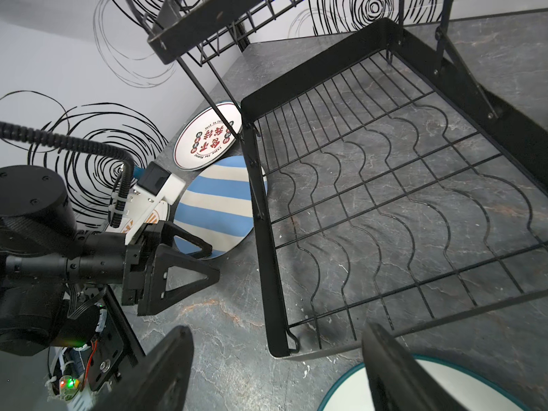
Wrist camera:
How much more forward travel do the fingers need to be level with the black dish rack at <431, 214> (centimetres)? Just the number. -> 16.1
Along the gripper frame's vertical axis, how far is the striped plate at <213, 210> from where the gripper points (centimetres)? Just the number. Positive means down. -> 11.4
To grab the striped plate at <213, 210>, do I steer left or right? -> left
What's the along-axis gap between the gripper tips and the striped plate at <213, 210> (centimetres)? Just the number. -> 31.6
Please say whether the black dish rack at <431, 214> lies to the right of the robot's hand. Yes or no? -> yes
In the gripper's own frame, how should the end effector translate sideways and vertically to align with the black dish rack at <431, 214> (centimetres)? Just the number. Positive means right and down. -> 17.6, 3.8
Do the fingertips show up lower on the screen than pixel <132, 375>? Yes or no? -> no
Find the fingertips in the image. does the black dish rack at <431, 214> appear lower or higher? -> higher
